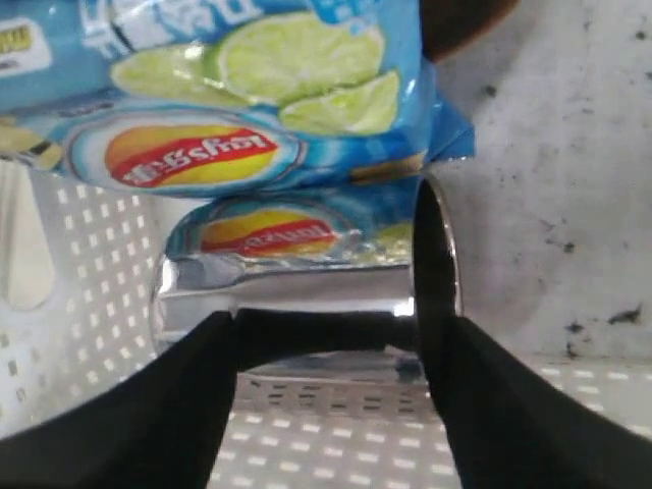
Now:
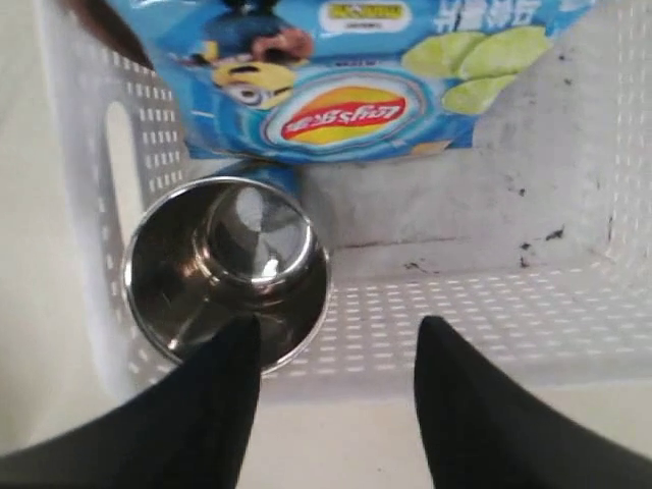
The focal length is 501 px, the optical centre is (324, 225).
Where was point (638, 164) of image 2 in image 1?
out of view
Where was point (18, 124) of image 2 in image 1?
hidden
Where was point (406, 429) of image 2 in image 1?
out of view
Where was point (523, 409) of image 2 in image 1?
on the gripper
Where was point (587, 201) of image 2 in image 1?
out of view
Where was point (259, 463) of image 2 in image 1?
out of view
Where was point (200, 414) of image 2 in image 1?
on the gripper
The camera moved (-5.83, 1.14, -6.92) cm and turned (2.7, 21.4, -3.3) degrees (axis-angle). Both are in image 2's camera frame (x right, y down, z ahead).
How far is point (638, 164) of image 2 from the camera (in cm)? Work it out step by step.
Same point in image 1: out of view, so can't triangulate
Depth ≈ 23.1 cm
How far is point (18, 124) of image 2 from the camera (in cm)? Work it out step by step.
Same point in image 1: hidden, so can't triangulate
Depth ≈ 23.3 cm
